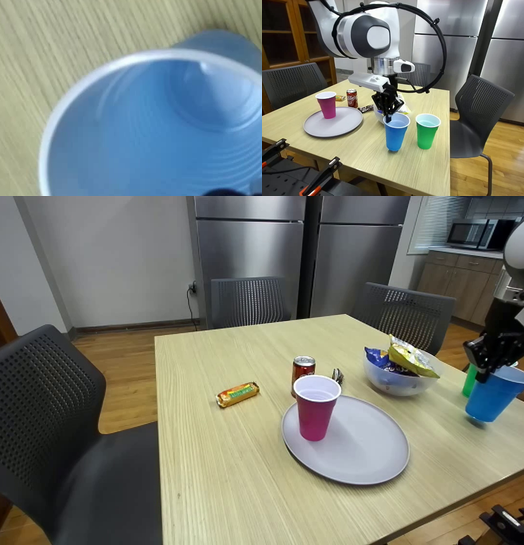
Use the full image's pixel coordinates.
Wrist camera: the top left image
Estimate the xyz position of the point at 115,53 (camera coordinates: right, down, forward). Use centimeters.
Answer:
(-0.8, -2.6, 28.4)

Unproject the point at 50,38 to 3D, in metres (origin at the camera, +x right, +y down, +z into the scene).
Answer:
(-0.045, -0.034, 0.289)

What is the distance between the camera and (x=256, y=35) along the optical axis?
0.262 metres

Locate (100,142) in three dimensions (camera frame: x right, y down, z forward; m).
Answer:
(-0.012, 0.018, 0.193)

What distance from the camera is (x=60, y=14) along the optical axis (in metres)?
0.283

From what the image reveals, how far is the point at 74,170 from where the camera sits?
0.177 metres

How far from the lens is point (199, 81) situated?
26.5 cm

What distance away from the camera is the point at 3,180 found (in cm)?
32.9

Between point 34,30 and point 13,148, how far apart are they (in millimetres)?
80

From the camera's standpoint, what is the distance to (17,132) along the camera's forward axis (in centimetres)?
31.5

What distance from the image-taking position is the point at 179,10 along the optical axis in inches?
10.52

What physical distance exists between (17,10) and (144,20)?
7.2cm

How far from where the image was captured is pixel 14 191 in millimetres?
330

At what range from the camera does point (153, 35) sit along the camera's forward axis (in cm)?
27.6

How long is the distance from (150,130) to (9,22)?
115 millimetres
